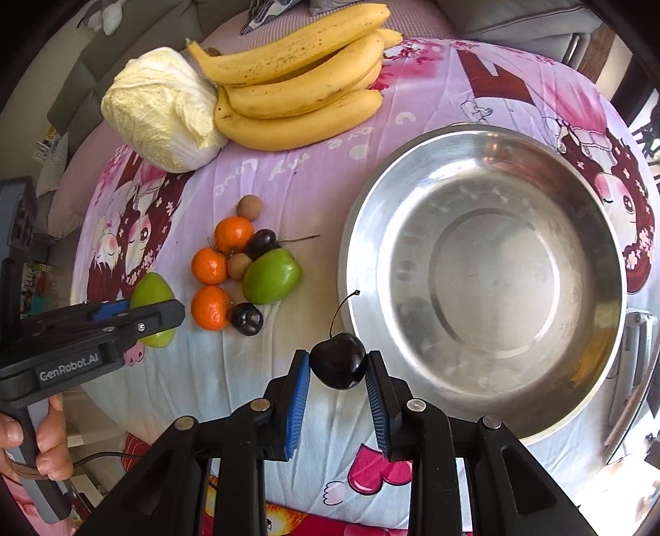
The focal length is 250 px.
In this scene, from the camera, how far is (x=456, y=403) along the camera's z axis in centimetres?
15.4

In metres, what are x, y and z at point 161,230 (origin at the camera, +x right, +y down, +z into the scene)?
(-0.222, -0.076, 0.264)

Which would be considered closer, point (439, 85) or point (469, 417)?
point (469, 417)

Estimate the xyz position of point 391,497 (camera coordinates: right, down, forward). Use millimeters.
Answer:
(47, 170, 153)

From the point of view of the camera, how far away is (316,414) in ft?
0.596

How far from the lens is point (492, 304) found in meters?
0.159

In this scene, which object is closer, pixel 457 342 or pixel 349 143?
pixel 457 342

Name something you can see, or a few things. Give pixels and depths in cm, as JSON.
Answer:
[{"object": "napa cabbage", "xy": [161, 111], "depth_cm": 14.1}, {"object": "dark cherry", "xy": [338, 360], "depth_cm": 11.5}, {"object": "steel bowl", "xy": [486, 272], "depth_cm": 16.3}]

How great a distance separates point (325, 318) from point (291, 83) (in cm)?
20.4

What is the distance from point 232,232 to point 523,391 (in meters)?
0.265

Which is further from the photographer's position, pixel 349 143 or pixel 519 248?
pixel 349 143

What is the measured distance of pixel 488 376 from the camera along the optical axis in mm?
153

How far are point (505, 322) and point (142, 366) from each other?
391 mm

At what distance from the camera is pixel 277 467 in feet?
0.605

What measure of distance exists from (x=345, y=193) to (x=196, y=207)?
0.173 meters

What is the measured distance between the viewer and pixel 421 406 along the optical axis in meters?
0.074

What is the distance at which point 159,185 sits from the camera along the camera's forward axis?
28.0cm

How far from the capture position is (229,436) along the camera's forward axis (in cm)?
5.8
